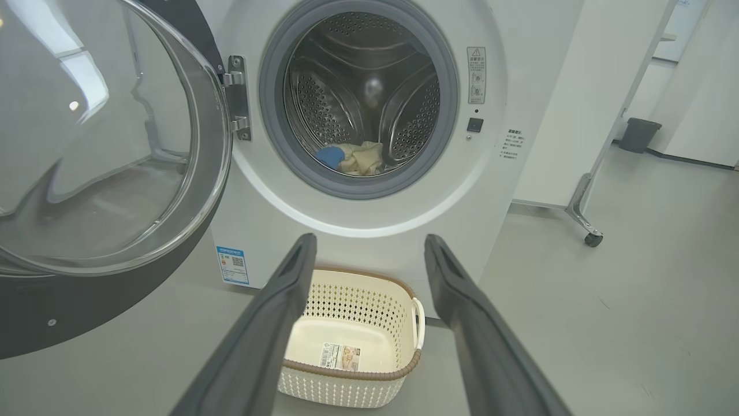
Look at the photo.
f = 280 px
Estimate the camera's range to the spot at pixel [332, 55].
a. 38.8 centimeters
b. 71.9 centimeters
b
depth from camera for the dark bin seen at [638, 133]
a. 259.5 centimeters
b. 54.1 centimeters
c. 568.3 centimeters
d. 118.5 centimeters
a
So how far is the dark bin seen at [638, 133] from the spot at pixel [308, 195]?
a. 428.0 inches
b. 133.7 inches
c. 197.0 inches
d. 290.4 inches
b
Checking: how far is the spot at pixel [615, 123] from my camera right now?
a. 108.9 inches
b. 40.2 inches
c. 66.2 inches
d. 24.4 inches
b
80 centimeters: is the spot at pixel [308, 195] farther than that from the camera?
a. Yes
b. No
b
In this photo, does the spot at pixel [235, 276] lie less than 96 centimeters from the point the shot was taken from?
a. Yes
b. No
a
